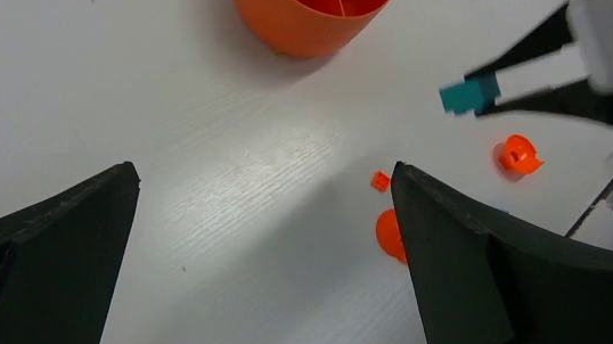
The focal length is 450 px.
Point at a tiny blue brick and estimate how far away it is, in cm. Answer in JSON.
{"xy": [468, 96], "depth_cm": 31.6}
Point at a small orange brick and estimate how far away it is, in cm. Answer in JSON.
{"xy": [381, 181], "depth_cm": 44.8}
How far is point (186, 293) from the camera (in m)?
0.351
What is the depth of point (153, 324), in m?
0.335
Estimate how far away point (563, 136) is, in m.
0.569
